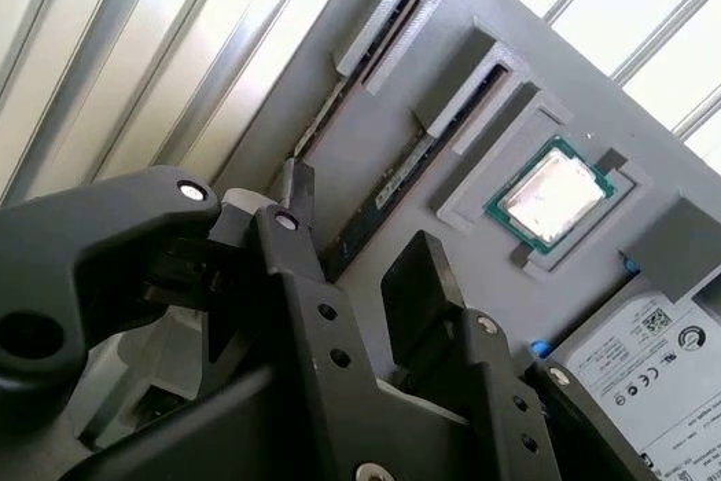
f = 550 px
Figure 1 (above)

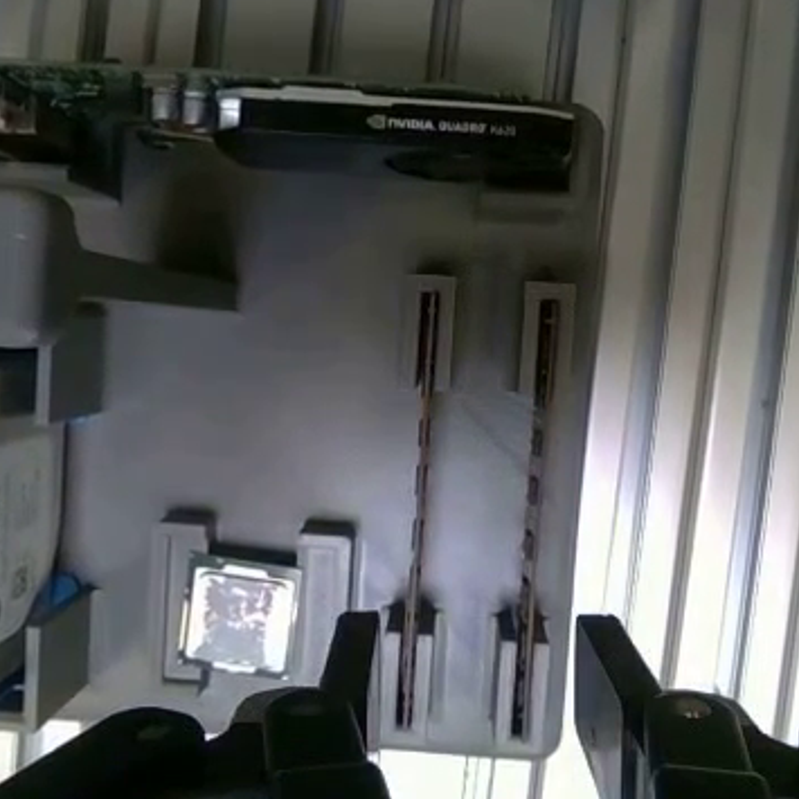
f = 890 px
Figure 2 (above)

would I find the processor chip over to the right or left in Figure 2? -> left
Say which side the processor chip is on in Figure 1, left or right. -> right
